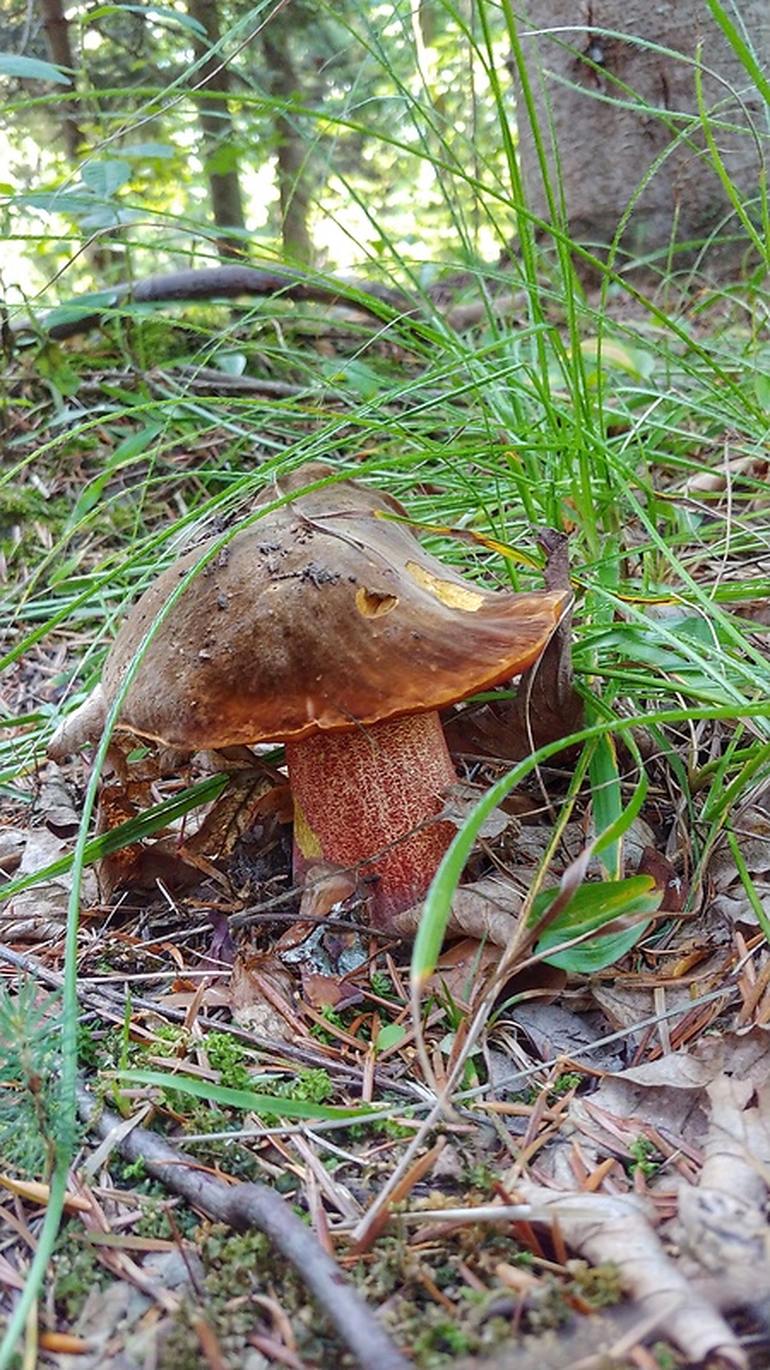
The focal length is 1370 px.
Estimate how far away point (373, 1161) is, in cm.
31.8
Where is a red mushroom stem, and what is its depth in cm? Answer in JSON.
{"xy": [375, 805], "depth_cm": 39.5}
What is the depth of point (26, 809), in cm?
50.0
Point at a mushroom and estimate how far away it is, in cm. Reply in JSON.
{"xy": [325, 670], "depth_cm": 35.5}
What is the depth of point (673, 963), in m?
0.37
